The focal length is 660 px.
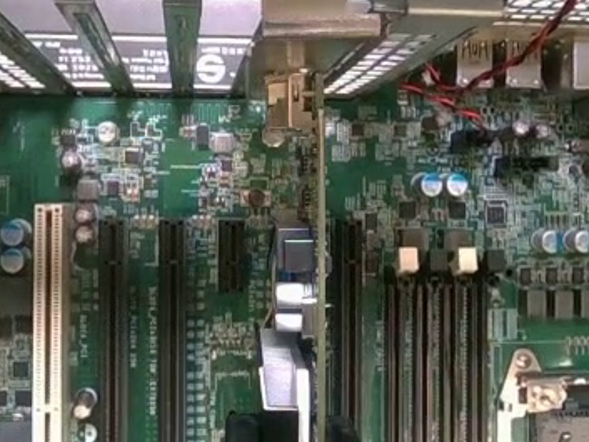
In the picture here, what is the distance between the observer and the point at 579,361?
25.6cm

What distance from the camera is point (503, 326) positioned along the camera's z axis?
0.250m

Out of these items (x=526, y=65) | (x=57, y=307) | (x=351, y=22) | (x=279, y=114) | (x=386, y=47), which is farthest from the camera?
(x=526, y=65)

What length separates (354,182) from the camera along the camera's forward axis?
24.1 cm

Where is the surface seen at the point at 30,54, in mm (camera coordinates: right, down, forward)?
(-68, -43, 162)

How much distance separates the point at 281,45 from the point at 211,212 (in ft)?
0.329

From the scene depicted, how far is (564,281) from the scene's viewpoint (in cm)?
25.4

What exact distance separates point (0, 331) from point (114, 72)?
3.89 inches

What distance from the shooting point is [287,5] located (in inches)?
4.97

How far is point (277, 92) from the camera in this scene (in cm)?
18.2

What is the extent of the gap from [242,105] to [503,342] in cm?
12.9

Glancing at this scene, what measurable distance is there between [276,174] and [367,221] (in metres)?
0.037

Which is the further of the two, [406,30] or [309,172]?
[309,172]

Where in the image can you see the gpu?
[319,226]

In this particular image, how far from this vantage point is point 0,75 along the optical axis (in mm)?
187

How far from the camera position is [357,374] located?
23.9 cm

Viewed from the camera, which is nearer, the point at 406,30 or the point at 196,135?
the point at 406,30

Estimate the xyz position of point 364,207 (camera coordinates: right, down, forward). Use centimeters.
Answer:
(2.5, -0.5, 24.1)
